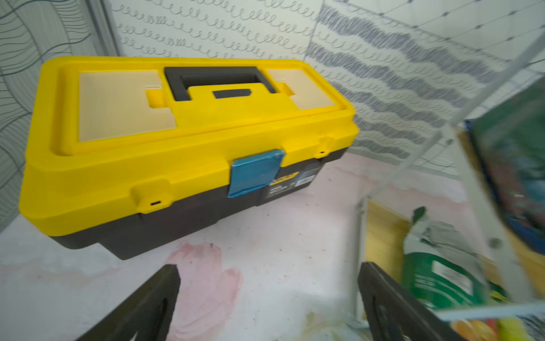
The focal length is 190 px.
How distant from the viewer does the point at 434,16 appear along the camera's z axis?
333 millimetres

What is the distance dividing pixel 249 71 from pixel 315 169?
18.5 centimetres

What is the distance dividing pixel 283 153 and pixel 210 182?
8.6 centimetres

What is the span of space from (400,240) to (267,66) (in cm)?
35.7

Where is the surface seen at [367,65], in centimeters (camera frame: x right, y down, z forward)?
(20.3, -19.6, 39.6)

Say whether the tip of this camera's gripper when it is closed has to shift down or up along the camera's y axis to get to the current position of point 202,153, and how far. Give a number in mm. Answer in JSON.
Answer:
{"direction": "up", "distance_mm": 61}

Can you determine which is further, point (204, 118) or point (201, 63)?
point (201, 63)

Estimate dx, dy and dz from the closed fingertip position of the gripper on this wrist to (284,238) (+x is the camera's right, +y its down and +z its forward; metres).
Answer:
(0.025, 0.064, 0.228)

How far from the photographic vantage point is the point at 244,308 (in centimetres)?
25.0

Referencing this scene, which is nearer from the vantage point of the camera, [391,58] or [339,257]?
[339,257]

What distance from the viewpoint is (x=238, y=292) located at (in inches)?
10.24

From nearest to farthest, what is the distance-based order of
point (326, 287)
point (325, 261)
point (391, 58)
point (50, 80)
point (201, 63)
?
point (50, 80)
point (201, 63)
point (326, 287)
point (325, 261)
point (391, 58)

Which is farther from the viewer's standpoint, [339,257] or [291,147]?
[339,257]

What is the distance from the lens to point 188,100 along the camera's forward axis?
0.665ft

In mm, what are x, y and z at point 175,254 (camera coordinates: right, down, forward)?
(-132, 117, 270)

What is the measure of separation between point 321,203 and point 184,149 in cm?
29.9

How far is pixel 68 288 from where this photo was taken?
0.727 feet

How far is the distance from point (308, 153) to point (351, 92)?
27.3 cm

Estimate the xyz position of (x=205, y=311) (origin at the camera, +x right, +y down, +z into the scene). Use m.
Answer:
(-0.079, 0.171, 0.239)

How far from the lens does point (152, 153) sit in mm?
149

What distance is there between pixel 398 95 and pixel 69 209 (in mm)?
558

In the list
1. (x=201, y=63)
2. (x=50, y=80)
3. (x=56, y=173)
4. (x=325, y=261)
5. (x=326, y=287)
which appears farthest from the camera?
(x=325, y=261)

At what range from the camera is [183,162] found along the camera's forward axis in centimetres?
16.8

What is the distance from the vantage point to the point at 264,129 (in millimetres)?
200

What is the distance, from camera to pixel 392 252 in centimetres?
31.8

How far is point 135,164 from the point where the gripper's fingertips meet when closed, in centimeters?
12.6

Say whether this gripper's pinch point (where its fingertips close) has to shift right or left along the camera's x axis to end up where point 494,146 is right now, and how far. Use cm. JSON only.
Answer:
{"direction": "right", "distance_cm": 22.0}
